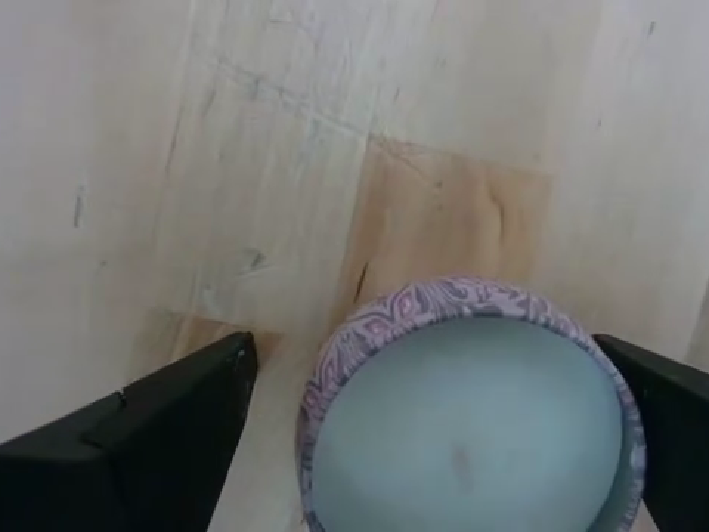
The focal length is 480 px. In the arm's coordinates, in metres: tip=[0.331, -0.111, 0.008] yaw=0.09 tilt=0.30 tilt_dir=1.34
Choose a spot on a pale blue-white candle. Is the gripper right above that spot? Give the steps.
Pale blue-white candle: at (466, 435)
Going straight down, the gripper lands at: (424, 354)
Gap right in the image ≈ 0.002 m
Gap up in the image ≈ -0.008 m
Image right, in the arm's axes = (cos(yaw), sin(yaw)) = (cos(0.09), sin(0.09)) = (0.996, 0.090)
Image up, in the arm's axes = (-sin(yaw), cos(yaw)) = (-0.090, 0.996)
Move = gap right · image right + gap up · image up = 0.002 · (0.996, 0.090) + (-0.008) · (-0.090, 0.996) = (0.003, -0.008) m
Target = tip + move = (0.331, -0.111) + (0.003, -0.008) = (0.334, -0.119) m
Distance to move = √(0.003² + (-0.008)²) = 0.009 m
Lined up (within 0.02 m)? 0.009 < 0.02, so yes
